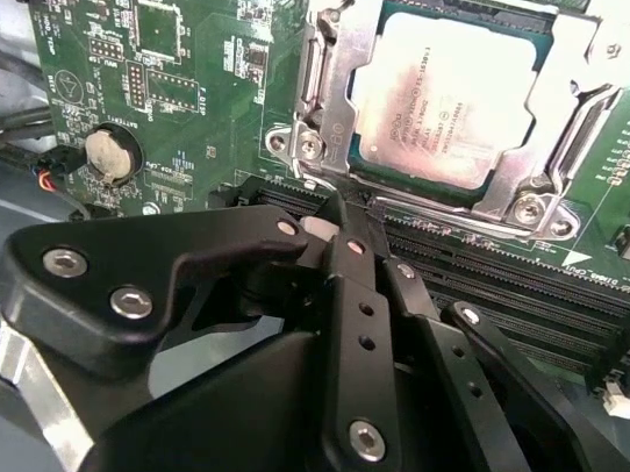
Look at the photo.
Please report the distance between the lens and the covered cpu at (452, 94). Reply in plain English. The camera is 12.2 centimetres from the covered cpu at (452, 94).
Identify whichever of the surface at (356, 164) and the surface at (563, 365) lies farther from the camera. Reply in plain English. The surface at (563, 365) lies farther out.
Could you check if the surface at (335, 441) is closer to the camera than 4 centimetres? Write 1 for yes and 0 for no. 0
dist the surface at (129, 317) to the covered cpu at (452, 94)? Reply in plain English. The distance is about 9.8 centimetres.
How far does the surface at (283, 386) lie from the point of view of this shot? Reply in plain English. Estimated at 7.4 centimetres.
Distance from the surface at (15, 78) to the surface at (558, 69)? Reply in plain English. Just about 21.1 centimetres.
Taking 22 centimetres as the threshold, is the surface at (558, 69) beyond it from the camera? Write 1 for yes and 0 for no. 0
